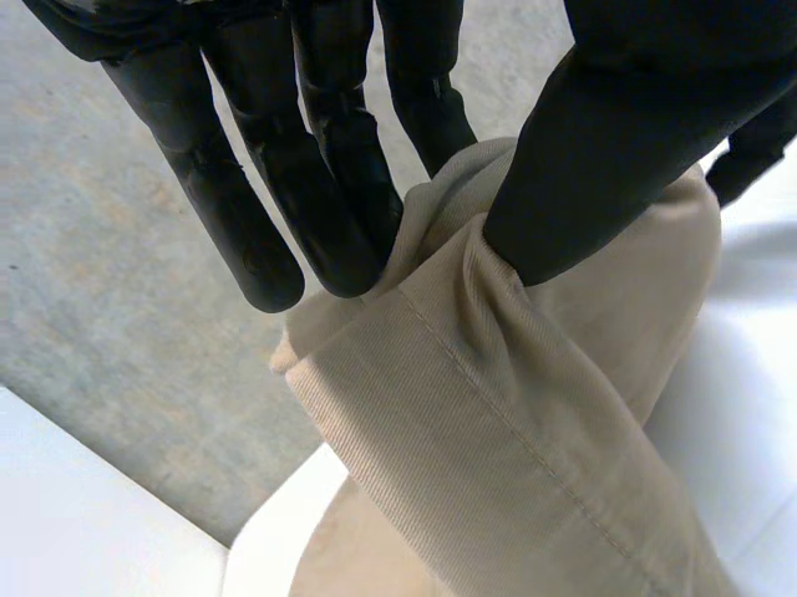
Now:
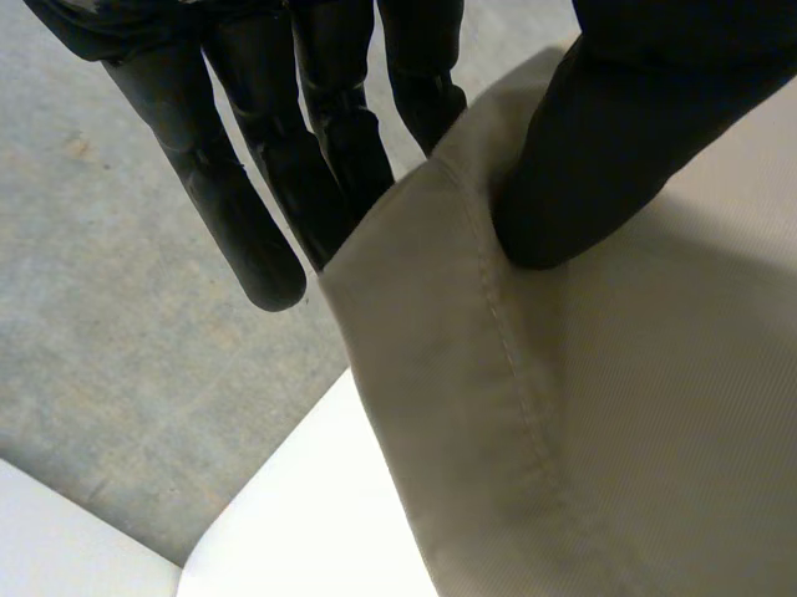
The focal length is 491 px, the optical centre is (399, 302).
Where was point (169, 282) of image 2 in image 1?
[230, 312]
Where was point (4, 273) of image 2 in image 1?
[99, 300]
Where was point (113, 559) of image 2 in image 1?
[178, 538]
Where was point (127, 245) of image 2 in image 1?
[197, 280]
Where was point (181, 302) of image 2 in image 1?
[238, 329]
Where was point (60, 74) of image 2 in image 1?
[151, 136]
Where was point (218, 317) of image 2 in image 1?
[269, 342]
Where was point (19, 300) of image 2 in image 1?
[109, 322]
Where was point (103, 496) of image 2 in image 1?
[168, 485]
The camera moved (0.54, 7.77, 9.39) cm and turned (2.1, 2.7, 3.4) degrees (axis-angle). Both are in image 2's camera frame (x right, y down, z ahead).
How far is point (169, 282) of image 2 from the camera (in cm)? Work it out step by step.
In image 1: (230, 312)
Lens distortion: small
Corrected for the turn = (230, 312) rotated by (-2.1, -2.7, -3.4) degrees = (205, 341)
Disparity in y = 341 - 282 = 59 px
Pixels from centre = 341 - 302 = 39 px
Depth = (focal length * move down - pixels from centre * move ahead) / disparity = (491 * 7.77 - 39 * 9.39) / 59 = (3815.07 - 366.21) / 59 = 3448.86 / 59 = 58.5 cm
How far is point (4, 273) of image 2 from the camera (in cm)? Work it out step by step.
In image 1: (99, 300)
Lens distortion: small
Corrected for the turn = (99, 300) rotated by (-2.1, -2.7, -3.4) degrees = (67, 337)
Disparity in y = 337 - 273 = 64 px
Pixels from centre = 337 - 302 = 35 px
Depth = (focal length * move down - pixels from centre * move ahead) / disparity = (491 * 7.77 - 35 * 9.39) / 64 = (3815.07 - 328.65) / 64 = 3486.42 / 64 = 54.5 cm
